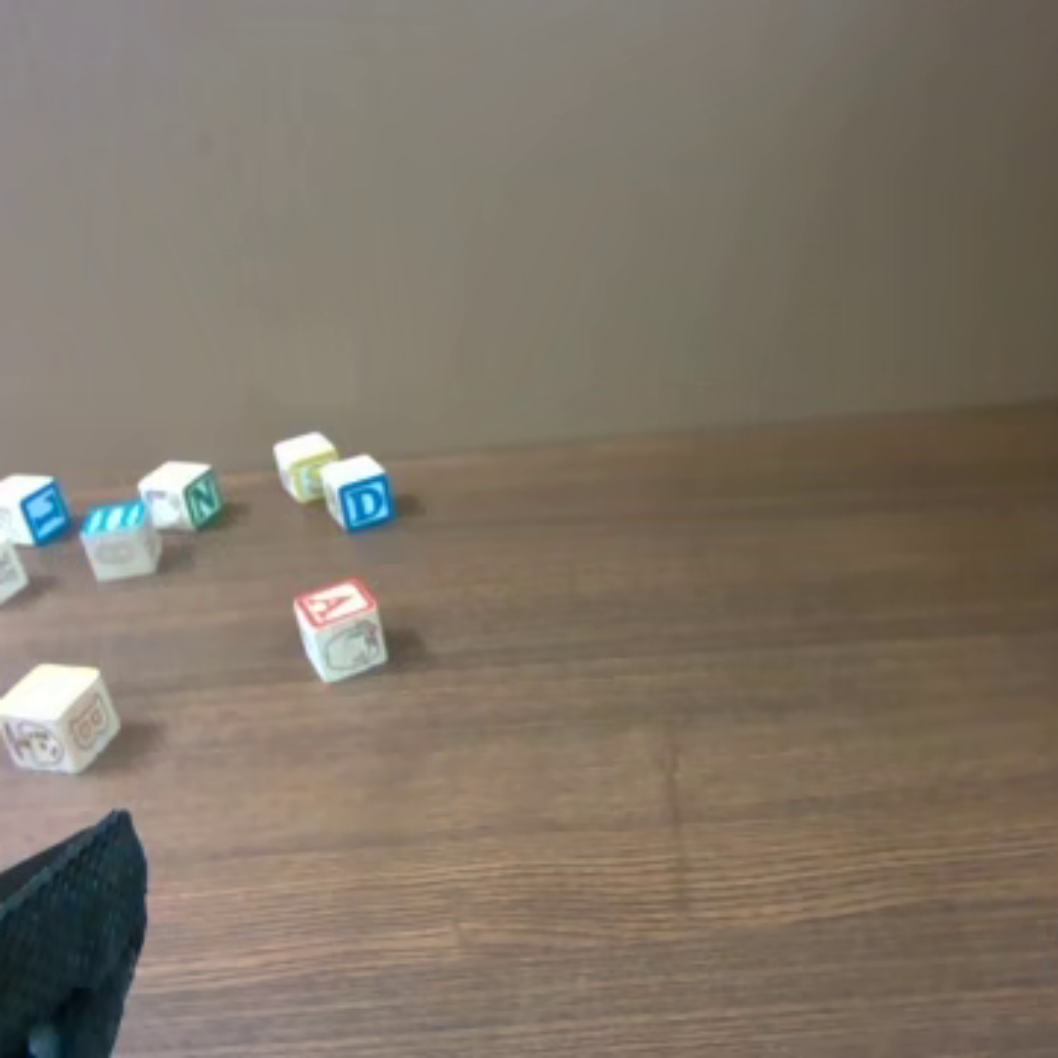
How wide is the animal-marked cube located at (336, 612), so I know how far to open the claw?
~32 mm
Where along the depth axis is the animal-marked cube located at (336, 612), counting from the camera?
~421 mm
